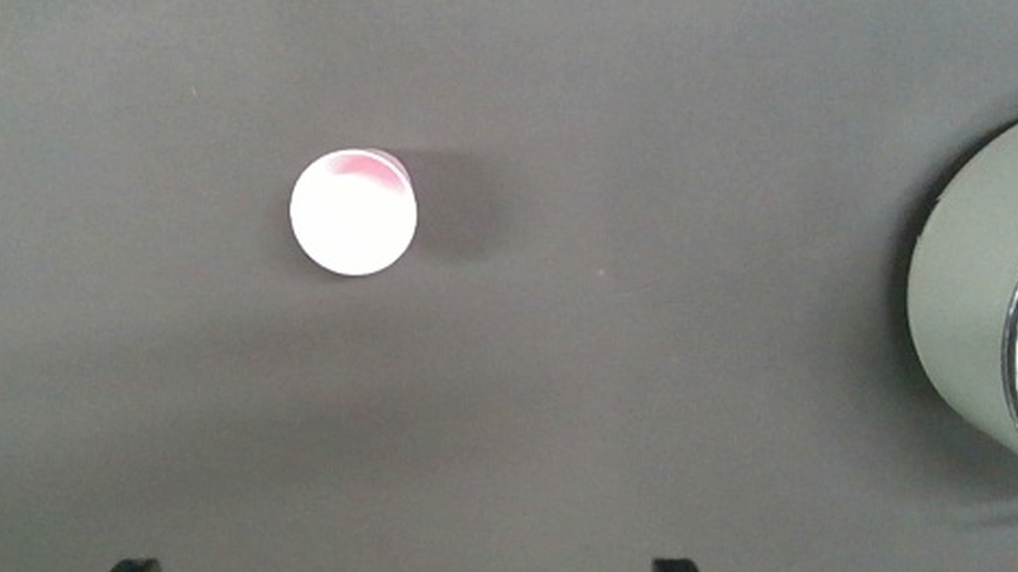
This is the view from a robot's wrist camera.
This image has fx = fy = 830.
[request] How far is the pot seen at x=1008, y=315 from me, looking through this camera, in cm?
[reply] 47.0 cm
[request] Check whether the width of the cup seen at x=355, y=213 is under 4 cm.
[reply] No
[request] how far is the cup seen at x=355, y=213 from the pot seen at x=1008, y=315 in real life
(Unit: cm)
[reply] 38.4 cm
